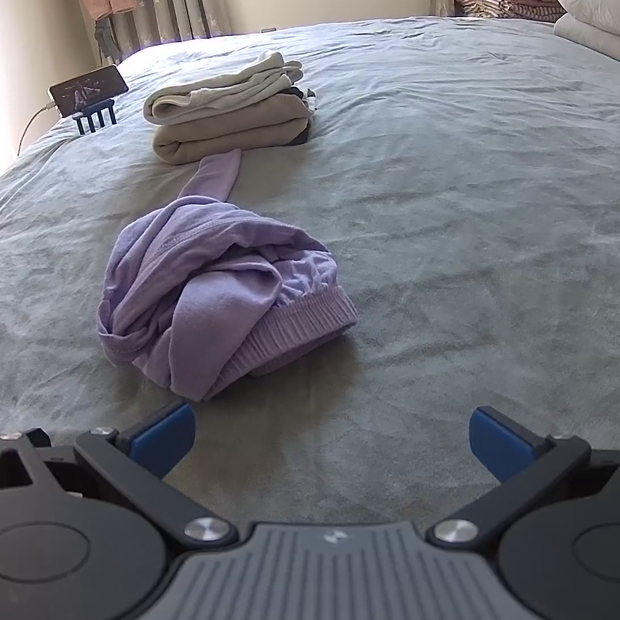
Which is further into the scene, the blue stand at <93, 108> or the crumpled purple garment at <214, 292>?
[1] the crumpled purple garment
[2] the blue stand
2
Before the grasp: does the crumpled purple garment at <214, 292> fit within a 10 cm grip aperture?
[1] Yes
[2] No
2
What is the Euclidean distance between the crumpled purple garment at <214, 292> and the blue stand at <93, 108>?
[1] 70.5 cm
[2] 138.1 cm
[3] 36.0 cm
1
